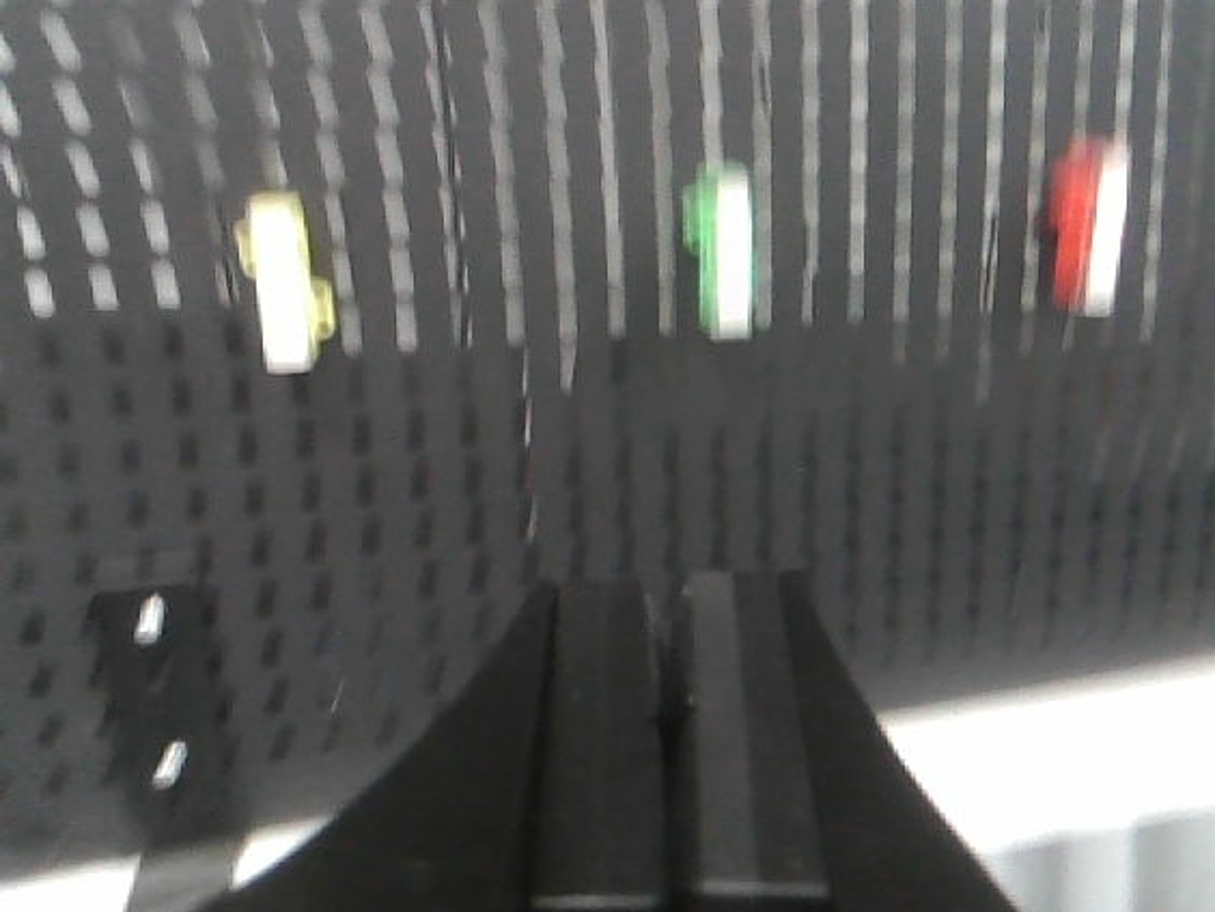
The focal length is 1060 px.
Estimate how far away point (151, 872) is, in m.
0.319
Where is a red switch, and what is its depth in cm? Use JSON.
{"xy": [1088, 227], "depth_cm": 34.4}
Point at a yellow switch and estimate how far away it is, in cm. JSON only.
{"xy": [285, 279], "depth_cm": 29.0}
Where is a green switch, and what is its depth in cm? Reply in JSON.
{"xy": [724, 246], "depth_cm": 31.3}
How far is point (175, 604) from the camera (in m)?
0.308
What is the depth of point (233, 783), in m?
0.326
